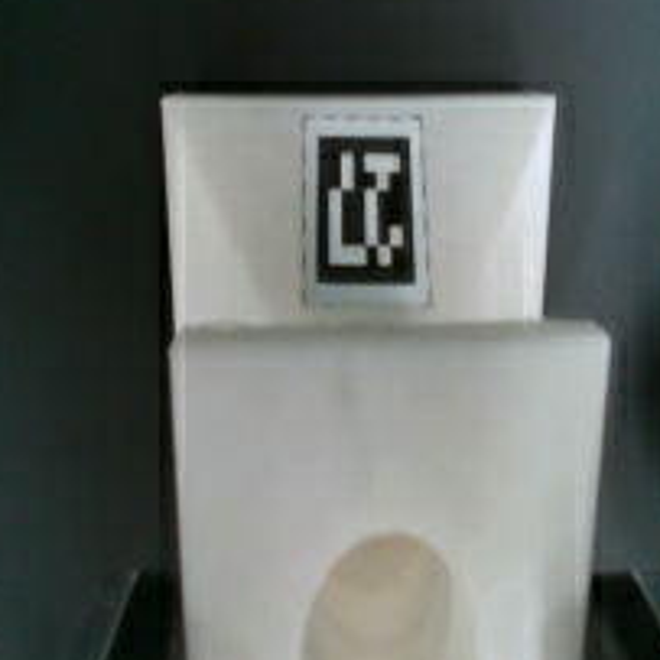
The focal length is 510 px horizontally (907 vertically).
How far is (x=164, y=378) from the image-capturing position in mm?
136

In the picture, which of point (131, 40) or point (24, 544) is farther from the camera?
point (24, 544)

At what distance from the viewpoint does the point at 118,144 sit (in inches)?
4.96

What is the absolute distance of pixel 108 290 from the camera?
0.13 metres

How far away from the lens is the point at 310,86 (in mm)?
124

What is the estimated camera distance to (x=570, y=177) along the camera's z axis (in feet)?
0.42

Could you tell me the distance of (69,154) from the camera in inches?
4.97

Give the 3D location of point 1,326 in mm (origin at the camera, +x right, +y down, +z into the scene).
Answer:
(-83, 0, 133)

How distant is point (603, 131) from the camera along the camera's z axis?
0.13m

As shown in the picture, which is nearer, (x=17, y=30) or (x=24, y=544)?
(x=17, y=30)

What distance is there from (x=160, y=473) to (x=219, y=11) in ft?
0.23

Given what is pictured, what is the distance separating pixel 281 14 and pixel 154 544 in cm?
8.7

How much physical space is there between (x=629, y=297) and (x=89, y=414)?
14.4cm

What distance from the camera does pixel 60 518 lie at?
0.14 meters

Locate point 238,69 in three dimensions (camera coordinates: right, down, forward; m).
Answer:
(-0.022, -0.035, 0.123)

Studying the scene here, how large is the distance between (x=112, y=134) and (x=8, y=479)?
0.06m

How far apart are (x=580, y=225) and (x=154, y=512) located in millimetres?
121

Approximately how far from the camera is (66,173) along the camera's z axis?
0.13 m

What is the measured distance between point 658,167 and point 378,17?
0.246 feet

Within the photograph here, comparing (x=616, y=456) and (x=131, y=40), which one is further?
(x=616, y=456)

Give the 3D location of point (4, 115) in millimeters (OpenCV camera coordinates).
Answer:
(-77, -29, 125)
